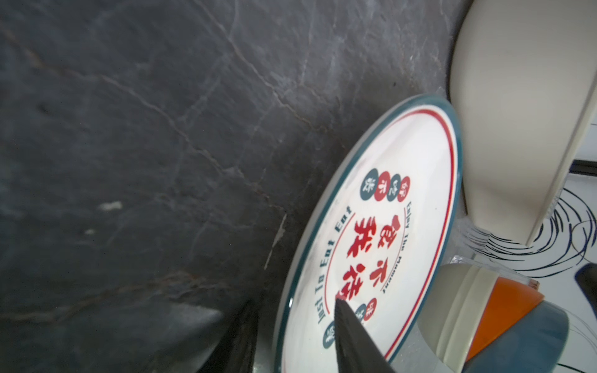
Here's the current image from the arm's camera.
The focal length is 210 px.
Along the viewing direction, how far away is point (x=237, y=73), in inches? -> approx. 2.7 inches
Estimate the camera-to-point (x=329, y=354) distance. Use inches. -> approx. 5.4 inches
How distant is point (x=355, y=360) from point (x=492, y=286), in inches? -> approx. 9.3 inches
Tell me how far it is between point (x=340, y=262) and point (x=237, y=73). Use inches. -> approx. 4.1 inches
